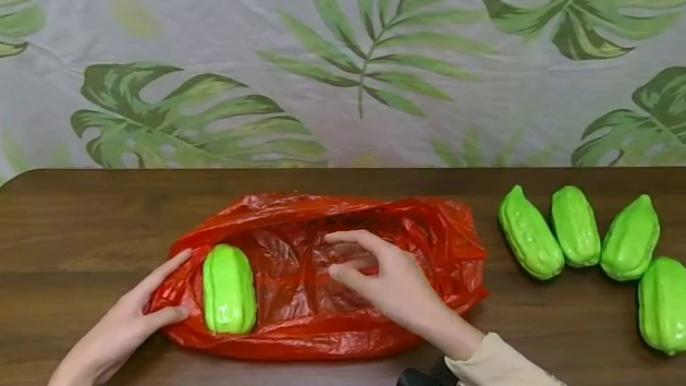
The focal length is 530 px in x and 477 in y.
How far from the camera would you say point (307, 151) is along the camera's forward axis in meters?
0.673

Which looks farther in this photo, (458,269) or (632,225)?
(632,225)

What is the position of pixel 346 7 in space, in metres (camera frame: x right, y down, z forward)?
(0.003, -0.194, 0.489)

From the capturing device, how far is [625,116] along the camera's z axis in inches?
24.30

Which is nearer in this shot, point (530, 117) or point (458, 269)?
point (458, 269)

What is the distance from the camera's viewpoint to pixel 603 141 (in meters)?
0.652

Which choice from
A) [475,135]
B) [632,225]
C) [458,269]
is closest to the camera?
[458,269]

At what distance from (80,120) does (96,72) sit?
9.1 centimetres

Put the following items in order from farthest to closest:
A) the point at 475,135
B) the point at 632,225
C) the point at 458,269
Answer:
the point at 475,135 > the point at 632,225 > the point at 458,269

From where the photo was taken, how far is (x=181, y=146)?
0.671 metres

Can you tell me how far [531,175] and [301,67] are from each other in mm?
363

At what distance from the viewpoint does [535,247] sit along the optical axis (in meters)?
0.560

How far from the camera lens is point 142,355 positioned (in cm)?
53.4

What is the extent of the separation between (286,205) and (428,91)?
21.2 centimetres

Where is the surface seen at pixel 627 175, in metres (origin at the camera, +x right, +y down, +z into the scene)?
(0.387, -0.026, 0.696)

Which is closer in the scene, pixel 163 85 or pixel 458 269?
pixel 458 269

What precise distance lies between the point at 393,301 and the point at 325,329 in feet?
0.363

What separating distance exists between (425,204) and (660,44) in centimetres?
30.7

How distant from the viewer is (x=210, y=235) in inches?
22.28

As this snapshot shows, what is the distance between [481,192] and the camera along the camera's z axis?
67.5 centimetres

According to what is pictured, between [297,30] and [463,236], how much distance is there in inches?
11.13

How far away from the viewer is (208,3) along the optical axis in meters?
0.495

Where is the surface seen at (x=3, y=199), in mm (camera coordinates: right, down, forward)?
(-422, 8, 679)
